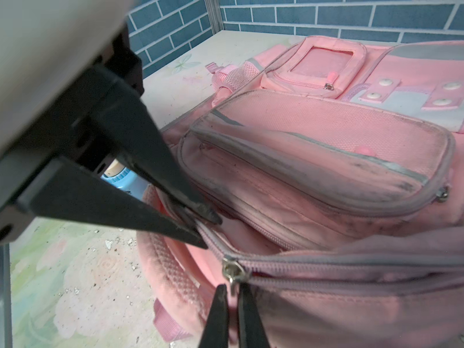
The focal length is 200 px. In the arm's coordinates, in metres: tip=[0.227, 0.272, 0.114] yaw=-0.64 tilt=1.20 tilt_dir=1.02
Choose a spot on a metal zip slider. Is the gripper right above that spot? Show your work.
Metal zip slider: pixel (235, 273)
Where the gripper would land: (228, 294)
Error right in the picture ≈ 0.006 m
Error up in the picture ≈ 0.006 m
Picture right, in the arm's axes = (cos(yaw), sin(yaw)) = (cos(-0.64), sin(-0.64)) = (0.802, -0.597)
Picture up, in the arm's axes = (-sin(yaw), cos(yaw)) = (0.597, 0.802)
Move = error right × picture right + error up × picture up = 0.006 × (0.802, -0.597) + 0.006 × (0.597, 0.802) = (0.008, 0.001) m
Target = tip + move = (0.227, 0.272) + (0.008, 0.001) = (0.235, 0.273) m
Distance to move = √(0.008² + 0.001²) = 0.008 m
Lined up (within 0.02 m)? 0.008 < 0.02, so yes
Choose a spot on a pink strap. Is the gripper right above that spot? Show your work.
Pink strap: pixel (171, 335)
Where the gripper would land: (228, 294)
Error right in the picture ≈ -0.077 m
Error up in the picture ≈ -0.004 m
Picture right, in the arm's axes = (cos(yaw), sin(yaw)) = (cos(-0.64), sin(-0.64)) = (0.802, -0.597)
Picture up, in the arm's axes = (-sin(yaw), cos(yaw)) = (0.597, 0.802)
Move = error right × picture right + error up × picture up = -0.077 × (0.802, -0.597) + (-0.004) × (0.597, 0.802) = (-0.064, 0.043) m
Target = tip + move = (0.227, 0.272) + (-0.064, 0.043) = (0.163, 0.315) m
Distance to move = √((-0.064)² + 0.043²) = 0.077 m
Lined up (within 0.02 m)? 0.077 ≥ 0.02, so no
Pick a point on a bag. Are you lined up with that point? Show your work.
Bag: pixel (352, 184)
Where the gripper would land: (228, 294)
Error right in the picture ≈ 0.084 m
Error up in the picture ≈ 0.063 m
Picture right, in the arm's axes = (cos(yaw), sin(yaw)) = (cos(-0.64), sin(-0.64)) = (0.802, -0.597)
Picture up, in the arm's axes = (-sin(yaw), cos(yaw)) = (0.597, 0.802)
Move = error right × picture right + error up × picture up = 0.084 × (0.802, -0.597) + 0.063 × (0.597, 0.802) = (0.105, 0.000) m
Target = tip + move = (0.227, 0.272) + (0.105, 0.000) = (0.332, 0.272) m
Distance to move = √(0.105² + 0.000²) = 0.105 m
Lined up (within 0.02 m)? 0.105 ≥ 0.02, so no
